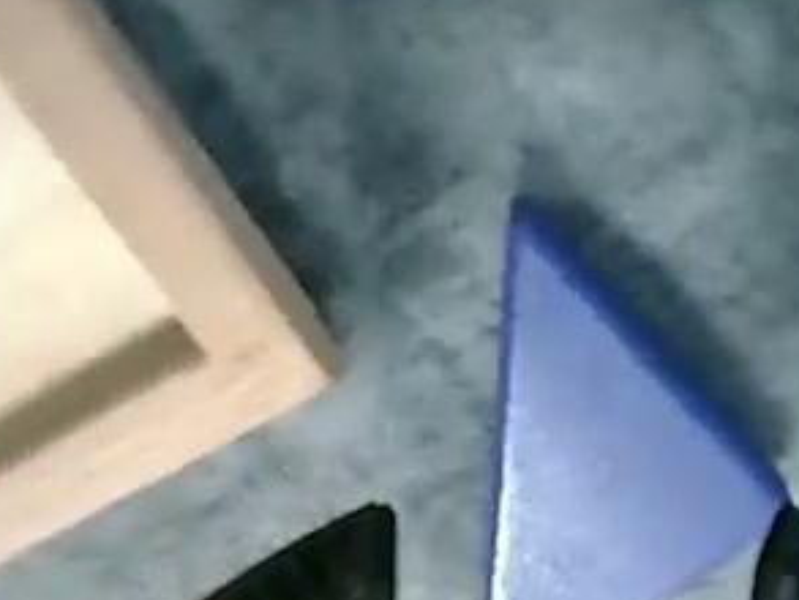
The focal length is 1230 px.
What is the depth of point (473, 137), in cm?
13.2
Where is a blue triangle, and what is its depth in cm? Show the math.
Pixel: (598, 467)
Edges: (495, 457), (778, 474)
Size in the image = √((778 - 495)² + (474 - 457)²) = 284 px
True size ≈ 3.2 cm
Distance from the camera = focal length × true size / size in the image = 1230 × 3.2 / 284 = 13.9 cm
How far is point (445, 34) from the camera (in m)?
0.13
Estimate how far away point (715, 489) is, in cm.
13.9
